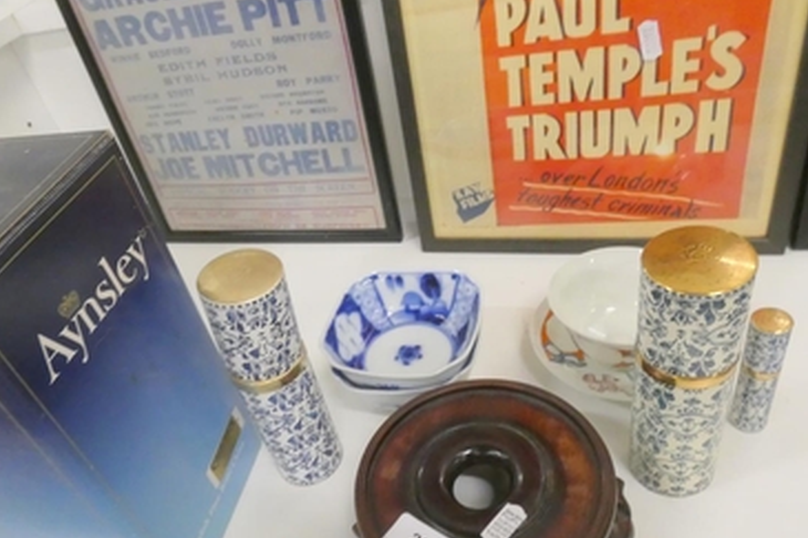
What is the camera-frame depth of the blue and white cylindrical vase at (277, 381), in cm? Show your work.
Edge pixels: (231, 250), (307, 485)
True size parallel to the image plane ~ 16.8 cm
Size in the image = sqrt((307 - 231)**2 + (485 - 250)**2) = 247 px
Focal length ~ 710 px
Depth = focal length * true size / size in the image = 710 * 16.8 / 247 = 48.3 cm
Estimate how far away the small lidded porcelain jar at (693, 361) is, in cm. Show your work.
Edge pixels: (705, 225), (659, 495)
True size parallel to the image plane ~ 15.6 cm
Size in the image = sqrt((705 - 659)**2 + (495 - 225)**2) = 274 px
Depth = focal length * true size / size in the image = 710 * 15.6 / 274 = 40.4 cm
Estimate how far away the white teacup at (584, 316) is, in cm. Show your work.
Edge pixels: (608, 247), (608, 400)
True size parallel to the image plane ~ 12.8 cm
Size in the image = 400 - 247 = 153 px
Depth = focal length * true size / size in the image = 710 * 12.8 / 153 = 59.4 cm
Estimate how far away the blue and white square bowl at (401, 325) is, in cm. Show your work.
Edge pixels: (324, 334), (478, 334)
True size parallel to the image plane ~ 13.8 cm
Size in the image = 478 - 324 = 154 px
Depth = focal length * true size / size in the image = 710 * 13.8 / 154 = 63.6 cm
